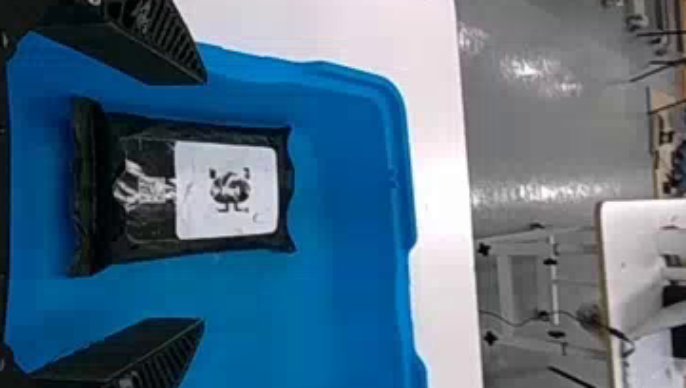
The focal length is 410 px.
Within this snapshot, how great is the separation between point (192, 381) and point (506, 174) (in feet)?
6.673

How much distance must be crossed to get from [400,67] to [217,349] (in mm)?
309

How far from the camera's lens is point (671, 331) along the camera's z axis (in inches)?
44.69

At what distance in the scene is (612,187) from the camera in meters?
2.990

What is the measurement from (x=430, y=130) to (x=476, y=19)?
179.8 cm

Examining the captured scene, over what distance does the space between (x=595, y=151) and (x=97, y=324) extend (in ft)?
10.660

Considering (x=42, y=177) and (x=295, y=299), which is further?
(x=295, y=299)

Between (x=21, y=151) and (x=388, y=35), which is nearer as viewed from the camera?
(x=21, y=151)

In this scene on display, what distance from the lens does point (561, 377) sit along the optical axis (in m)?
2.261

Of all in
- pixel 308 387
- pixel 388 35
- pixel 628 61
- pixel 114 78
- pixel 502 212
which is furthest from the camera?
pixel 628 61

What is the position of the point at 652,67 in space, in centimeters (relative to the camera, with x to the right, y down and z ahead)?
(301.2, -123.2, 388.9)

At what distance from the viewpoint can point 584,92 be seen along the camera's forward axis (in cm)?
276.0

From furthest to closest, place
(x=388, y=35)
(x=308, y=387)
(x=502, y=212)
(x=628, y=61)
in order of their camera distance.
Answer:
(x=628, y=61), (x=502, y=212), (x=388, y=35), (x=308, y=387)

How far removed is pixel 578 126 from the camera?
266.6 cm

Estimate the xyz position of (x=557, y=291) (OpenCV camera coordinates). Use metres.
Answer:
(1.241, 0.566, 2.315)

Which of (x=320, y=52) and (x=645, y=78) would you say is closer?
(x=320, y=52)

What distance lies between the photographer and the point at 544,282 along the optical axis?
2140mm

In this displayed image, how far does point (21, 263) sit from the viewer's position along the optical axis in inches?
8.35

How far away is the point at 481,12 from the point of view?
200.7cm

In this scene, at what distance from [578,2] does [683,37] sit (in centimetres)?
243.6

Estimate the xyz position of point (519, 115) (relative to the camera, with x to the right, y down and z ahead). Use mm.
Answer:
(949, -424, 2180)

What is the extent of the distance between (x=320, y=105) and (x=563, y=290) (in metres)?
2.541

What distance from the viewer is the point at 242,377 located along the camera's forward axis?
0.285 metres
